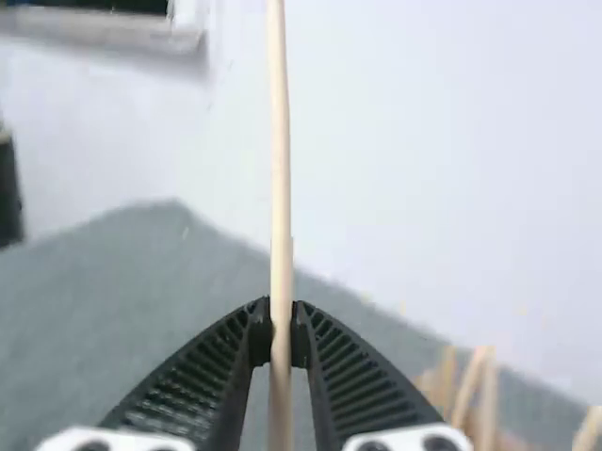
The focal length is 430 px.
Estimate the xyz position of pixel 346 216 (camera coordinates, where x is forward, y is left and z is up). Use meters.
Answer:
(0.521, -0.055, 0.011)

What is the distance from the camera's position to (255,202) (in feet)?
1.92

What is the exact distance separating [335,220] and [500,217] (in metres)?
0.19

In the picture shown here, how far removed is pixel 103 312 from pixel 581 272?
0.49 meters

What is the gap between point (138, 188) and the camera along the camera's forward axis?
27.96 inches

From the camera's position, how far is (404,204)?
47.1 cm

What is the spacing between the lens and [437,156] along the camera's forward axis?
1.414 ft

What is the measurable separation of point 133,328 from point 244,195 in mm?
224

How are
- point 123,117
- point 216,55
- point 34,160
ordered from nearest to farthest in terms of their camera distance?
point 216,55 < point 123,117 < point 34,160

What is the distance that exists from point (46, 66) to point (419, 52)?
0.64 metres

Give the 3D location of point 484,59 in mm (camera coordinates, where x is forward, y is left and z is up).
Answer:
(376, -160, 145)

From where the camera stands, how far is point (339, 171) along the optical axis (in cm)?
50.1

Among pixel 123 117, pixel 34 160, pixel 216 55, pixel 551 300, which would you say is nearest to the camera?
pixel 551 300

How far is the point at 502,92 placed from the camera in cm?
37.8

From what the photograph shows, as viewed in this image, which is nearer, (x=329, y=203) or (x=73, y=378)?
(x=73, y=378)

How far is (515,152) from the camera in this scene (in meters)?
0.39

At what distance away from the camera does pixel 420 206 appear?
0.46m

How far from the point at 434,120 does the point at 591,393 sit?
315 mm

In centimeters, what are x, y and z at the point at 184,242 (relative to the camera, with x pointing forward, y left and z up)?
(60.1, 16.5, -2.4)

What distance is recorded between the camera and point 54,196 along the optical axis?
0.87 metres

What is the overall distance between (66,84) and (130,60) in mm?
178

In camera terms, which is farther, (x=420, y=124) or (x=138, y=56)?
(x=138, y=56)

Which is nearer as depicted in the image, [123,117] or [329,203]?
[329,203]
